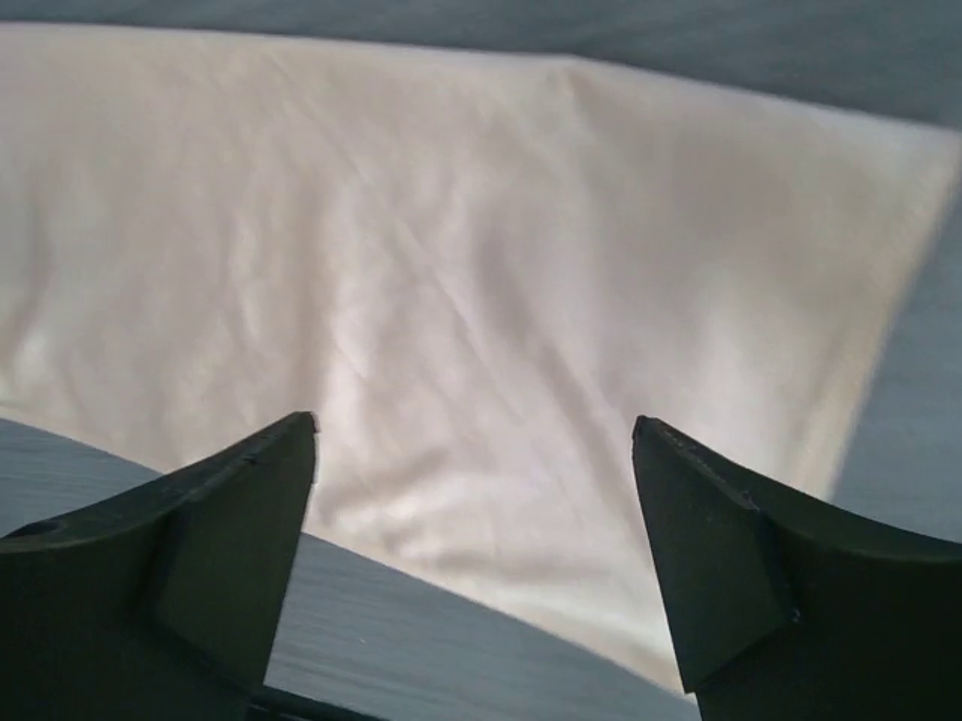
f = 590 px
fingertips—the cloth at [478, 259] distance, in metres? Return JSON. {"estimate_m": 0.10}
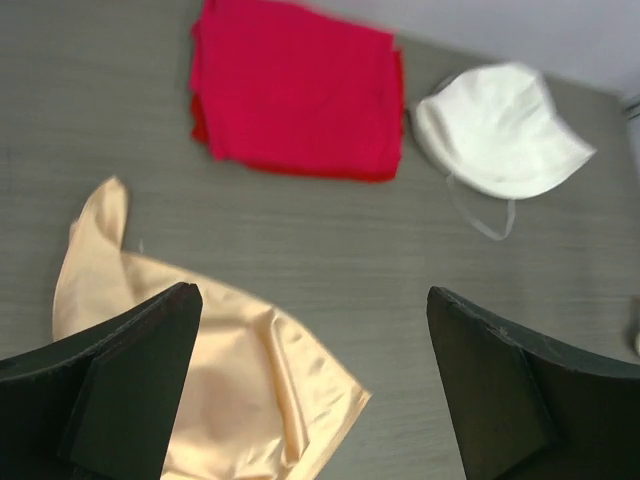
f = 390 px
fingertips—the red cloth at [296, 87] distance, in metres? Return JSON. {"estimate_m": 0.38}
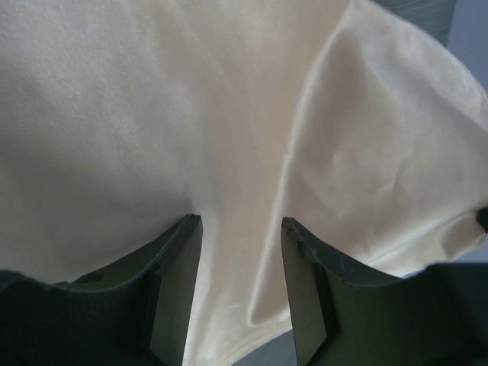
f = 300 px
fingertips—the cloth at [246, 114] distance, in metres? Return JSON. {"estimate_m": 0.05}
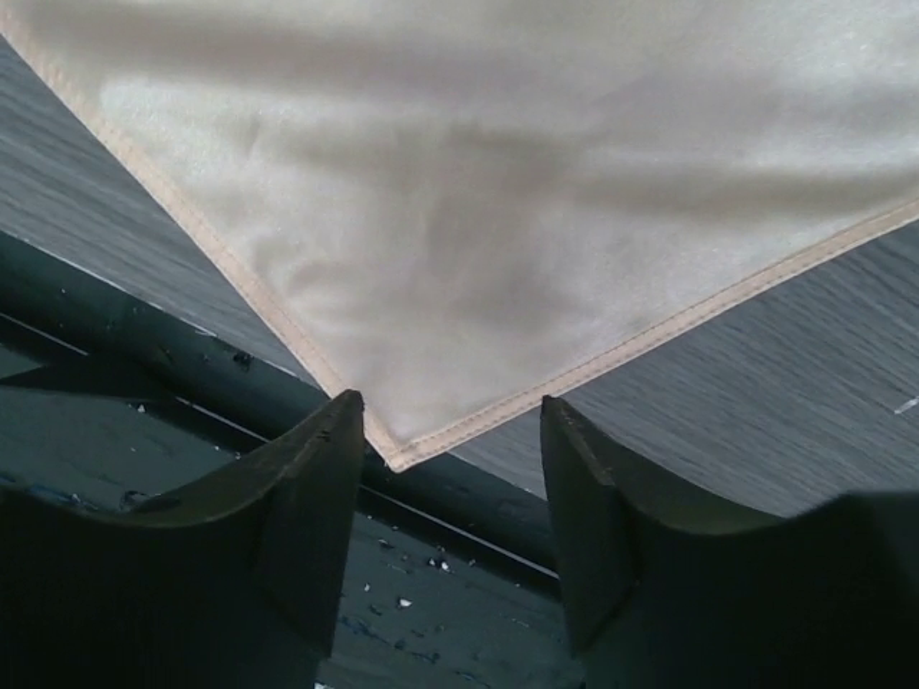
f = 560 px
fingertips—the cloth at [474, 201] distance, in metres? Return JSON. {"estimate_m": 0.06}
